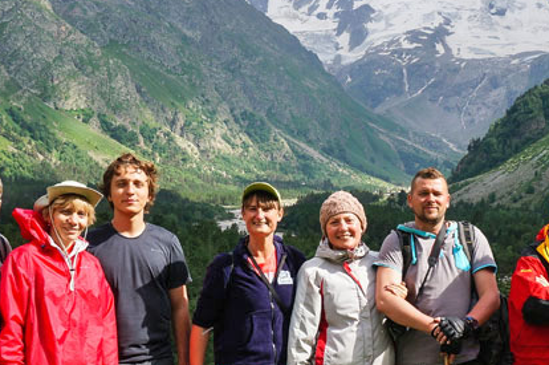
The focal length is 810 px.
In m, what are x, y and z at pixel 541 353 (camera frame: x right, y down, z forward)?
(2.43, 1.56, 7.09)

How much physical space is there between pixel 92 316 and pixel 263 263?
1739mm

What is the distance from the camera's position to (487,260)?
7880 millimetres

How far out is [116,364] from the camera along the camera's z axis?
7.64m

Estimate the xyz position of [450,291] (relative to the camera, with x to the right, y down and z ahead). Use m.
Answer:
(1.70, 1.06, 7.74)

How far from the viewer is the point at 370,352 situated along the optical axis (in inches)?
303

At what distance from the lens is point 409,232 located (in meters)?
7.94

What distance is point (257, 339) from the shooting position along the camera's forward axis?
807 cm

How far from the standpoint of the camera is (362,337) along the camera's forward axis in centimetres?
772

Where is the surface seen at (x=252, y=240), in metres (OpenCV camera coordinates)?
(-0.21, 0.60, 8.39)

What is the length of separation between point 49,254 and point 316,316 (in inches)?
97.2

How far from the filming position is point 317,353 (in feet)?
25.6

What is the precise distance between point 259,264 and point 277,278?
230 mm

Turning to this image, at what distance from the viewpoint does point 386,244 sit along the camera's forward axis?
26.2 ft

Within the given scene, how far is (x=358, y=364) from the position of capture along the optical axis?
764 centimetres

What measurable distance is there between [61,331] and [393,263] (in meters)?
3.04

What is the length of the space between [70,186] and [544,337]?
4.50 metres

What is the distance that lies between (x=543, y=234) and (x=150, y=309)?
3.88 metres
